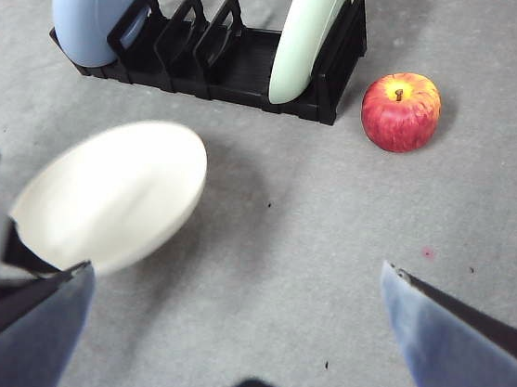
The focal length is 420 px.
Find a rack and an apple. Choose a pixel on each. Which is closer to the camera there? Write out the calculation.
Rack: at (220, 58), depth ~ 53.4 cm
Apple: at (402, 102), depth ~ 38.2 cm
Depths: 38.2 < 53.4
Answer: apple
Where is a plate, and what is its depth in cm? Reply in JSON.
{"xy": [109, 201], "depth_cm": 45.6}
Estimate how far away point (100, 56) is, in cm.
54.4
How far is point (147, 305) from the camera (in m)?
0.42
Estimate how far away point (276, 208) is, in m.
0.44
